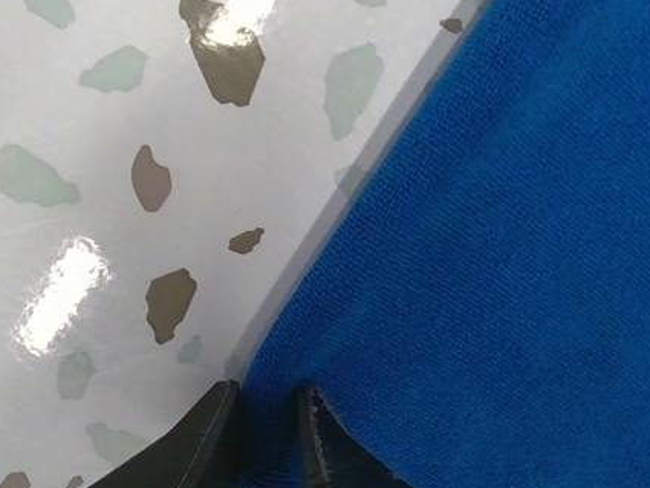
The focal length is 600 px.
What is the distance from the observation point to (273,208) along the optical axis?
0.458 ft

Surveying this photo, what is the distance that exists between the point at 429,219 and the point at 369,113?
1.09 inches

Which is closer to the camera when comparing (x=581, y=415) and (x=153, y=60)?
(x=153, y=60)

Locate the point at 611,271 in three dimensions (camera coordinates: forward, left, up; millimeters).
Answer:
(152, -72, -7)

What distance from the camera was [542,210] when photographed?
14.6 centimetres

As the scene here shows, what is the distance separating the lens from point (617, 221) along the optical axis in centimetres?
14.9

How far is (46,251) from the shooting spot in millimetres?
133

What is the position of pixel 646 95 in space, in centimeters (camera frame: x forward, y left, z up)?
(14.3, -7.4, 3.4)

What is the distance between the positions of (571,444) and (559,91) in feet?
0.31

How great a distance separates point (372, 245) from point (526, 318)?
0.05m

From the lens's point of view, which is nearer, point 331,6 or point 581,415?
point 331,6

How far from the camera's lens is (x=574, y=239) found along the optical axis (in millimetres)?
149

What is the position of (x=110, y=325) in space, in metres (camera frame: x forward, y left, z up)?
(0.139, 0.051, -0.019)

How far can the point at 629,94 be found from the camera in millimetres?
142

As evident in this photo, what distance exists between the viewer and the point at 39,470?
14.4 centimetres

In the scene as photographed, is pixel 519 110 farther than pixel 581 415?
No

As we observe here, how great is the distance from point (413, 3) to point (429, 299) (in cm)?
6.7

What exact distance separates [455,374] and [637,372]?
5.1 centimetres

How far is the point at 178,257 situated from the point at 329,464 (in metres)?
0.07

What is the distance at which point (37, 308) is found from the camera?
0.444 feet

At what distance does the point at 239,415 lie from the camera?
14.0 centimetres
